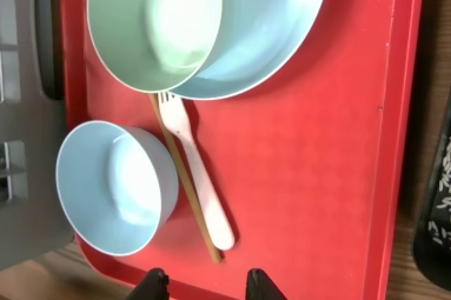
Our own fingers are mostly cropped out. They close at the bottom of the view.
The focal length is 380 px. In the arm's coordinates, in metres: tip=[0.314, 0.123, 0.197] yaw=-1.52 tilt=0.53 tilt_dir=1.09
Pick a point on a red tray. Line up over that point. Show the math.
Red tray: at (299, 140)
Spot straight below the gripper: (336, 152)
Offset right in the picture: about -0.027 m
Offset up in the picture: about 0.006 m
Picture right, in the arm's axes = (cos(yaw), sin(yaw)) = (cos(-1.52), sin(-1.52)) = (0.051, -0.999)
Picture up, in the arm's axes = (-sin(yaw), cos(yaw)) = (0.999, 0.051)
Move = offset right * picture right + offset up * picture up = -0.027 * (0.051, -0.999) + 0.006 * (0.999, 0.051) = (0.005, 0.027) m
Target = tip + move = (0.314, 0.123) + (0.005, 0.027) = (0.319, 0.150) m
Length of the move = sqrt(0.005^2 + 0.027^2) = 0.027 m
Already lined up (within 0.02 m)? 0.027 >= 0.02, so no
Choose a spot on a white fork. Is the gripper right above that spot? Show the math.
White fork: at (174, 115)
Spot straight below the gripper: (336, 152)
Offset right in the picture: about -0.131 m
Offset up in the picture: about 0.021 m
Picture right, in the arm's axes = (cos(yaw), sin(yaw)) = (cos(-1.52), sin(-1.52)) = (0.051, -0.999)
Picture up, in the arm's axes = (-sin(yaw), cos(yaw)) = (0.999, 0.051)
Move = offset right * picture right + offset up * picture up = -0.131 * (0.051, -0.999) + 0.021 * (0.999, 0.051) = (0.014, 0.132) m
Target = tip + move = (0.314, 0.123) + (0.014, 0.132) = (0.328, 0.255) m
Length of the move = sqrt(0.014^2 + 0.132^2) = 0.133 m
Lined up (within 0.02 m)? 0.133 >= 0.02, so no
